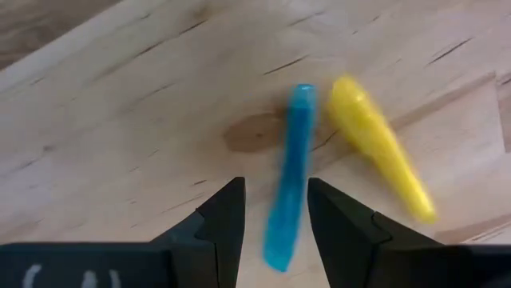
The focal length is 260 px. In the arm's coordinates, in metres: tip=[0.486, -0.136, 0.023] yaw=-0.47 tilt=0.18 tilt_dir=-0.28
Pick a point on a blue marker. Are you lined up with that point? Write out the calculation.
Blue marker: at (288, 176)
Spot straight below the gripper: (276, 182)
Offset right in the picture ≈ 0.005 m
Offset up in the picture ≈ 0.004 m
Picture right, in the arm's axes = (cos(yaw), sin(yaw)) = (cos(-0.47), sin(-0.47)) = (0.892, -0.453)
Picture up, in the arm's axes = (-sin(yaw), cos(yaw)) = (0.453, 0.892)
Move = offset right × picture right + offset up × picture up = 0.005 × (0.892, -0.453) + 0.004 × (0.453, 0.892) = (0.006, 0.001) m
Goal = tip + move = (0.486, -0.136) + (0.006, 0.001) = (0.492, -0.135) m
Length of the move = √(0.006² + 0.001²) = 0.006 m
Lined up (within 0.02 m)? 0.006 < 0.02, so yes
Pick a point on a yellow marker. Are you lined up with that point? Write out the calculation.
Yellow marker: at (379, 144)
Spot straight below the gripper: (276, 182)
Offset right in the picture ≈ 0.045 m
Offset up in the picture ≈ 0.018 m
Picture right, in the arm's axes = (cos(yaw), sin(yaw)) = (cos(-0.47), sin(-0.47)) = (0.892, -0.453)
Picture up, in the arm's axes = (-sin(yaw), cos(yaw)) = (0.453, 0.892)
Move = offset right × picture right + offset up × picture up = 0.045 × (0.892, -0.453) + 0.018 × (0.453, 0.892) = (0.048, -0.004) m
Goal = tip + move = (0.486, -0.136) + (0.048, -0.004) = (0.534, -0.140) m
Length of the move = √(0.048² + (-0.004)²) = 0.048 m
Lined up (within 0.02 m)? 0.048 ≥ 0.02, so no
